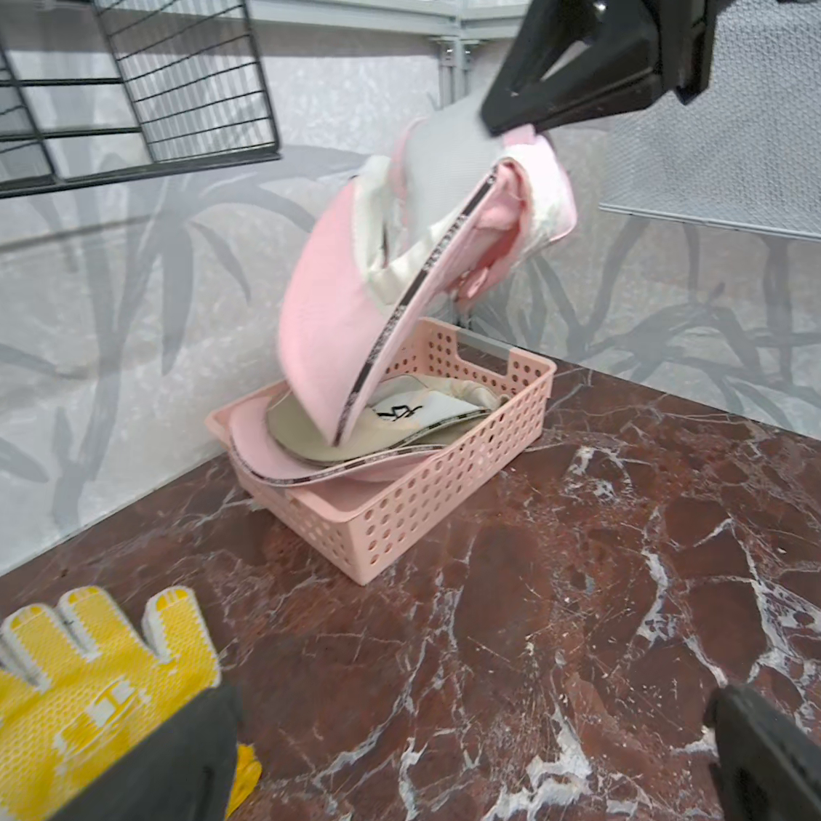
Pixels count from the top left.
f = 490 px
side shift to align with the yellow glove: left by 271 mm
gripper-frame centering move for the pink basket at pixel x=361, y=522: left by 82 mm, down by 130 mm
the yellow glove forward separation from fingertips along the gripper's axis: 125 mm
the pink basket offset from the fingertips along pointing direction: 233 mm
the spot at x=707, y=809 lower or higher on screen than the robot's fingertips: lower
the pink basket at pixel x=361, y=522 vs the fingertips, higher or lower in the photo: higher
